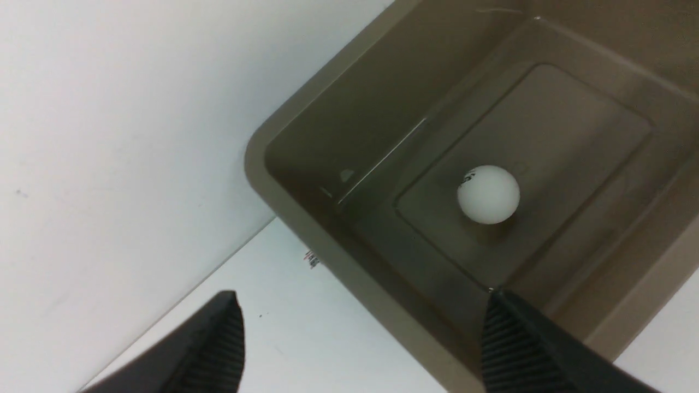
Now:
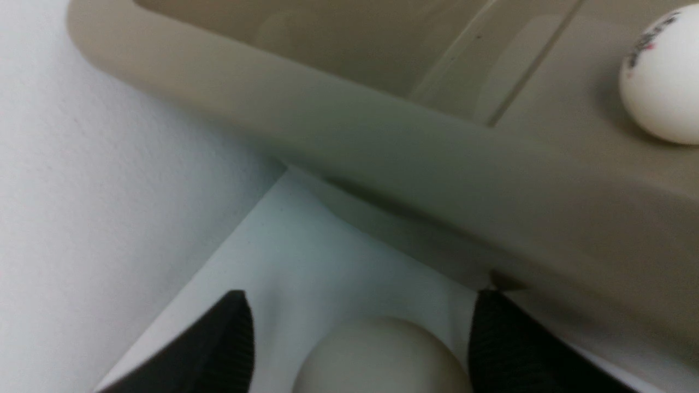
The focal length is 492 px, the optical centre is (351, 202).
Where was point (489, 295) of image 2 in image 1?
on the gripper
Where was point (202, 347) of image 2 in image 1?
on the gripper
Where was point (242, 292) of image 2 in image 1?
on the gripper
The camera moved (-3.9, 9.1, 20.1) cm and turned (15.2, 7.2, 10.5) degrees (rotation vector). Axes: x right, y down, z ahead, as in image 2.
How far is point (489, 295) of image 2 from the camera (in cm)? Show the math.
Match in image 1: it moves with the camera, so can't triangulate
Depth ≈ 11.1 cm
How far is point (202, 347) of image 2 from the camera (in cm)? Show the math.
Match in image 1: it moves with the camera, so can't triangulate
Depth ≈ 8.8 cm
